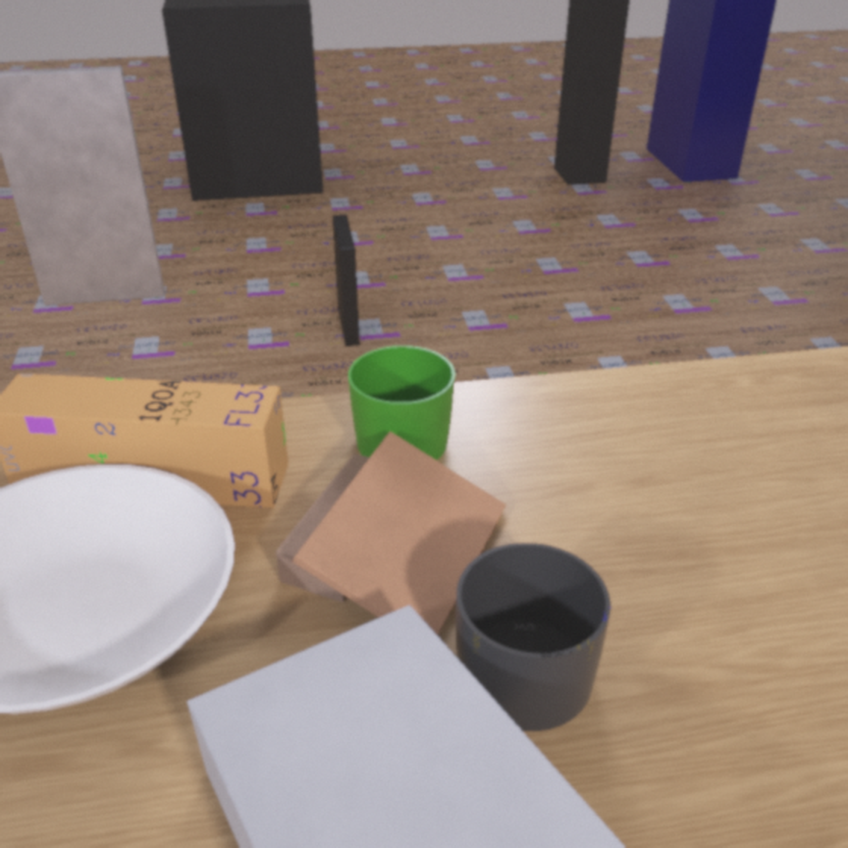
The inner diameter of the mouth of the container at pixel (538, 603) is 0.06 m.
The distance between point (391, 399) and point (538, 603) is 0.19 m.
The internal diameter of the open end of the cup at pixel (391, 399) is 0.06 m.
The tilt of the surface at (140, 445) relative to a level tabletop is 90 deg.
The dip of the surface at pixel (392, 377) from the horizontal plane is 87 deg.
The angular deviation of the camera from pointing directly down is 54 deg.
